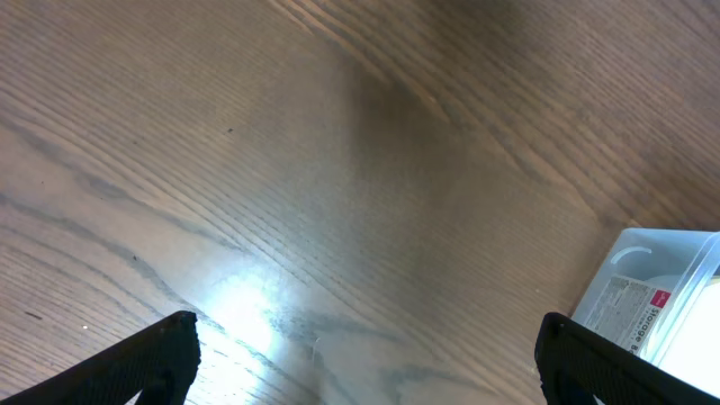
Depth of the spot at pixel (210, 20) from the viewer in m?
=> 0.293 meters
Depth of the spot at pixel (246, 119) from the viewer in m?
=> 0.299 meters
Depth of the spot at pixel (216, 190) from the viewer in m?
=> 0.299 meters
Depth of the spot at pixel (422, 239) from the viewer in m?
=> 0.316 meters
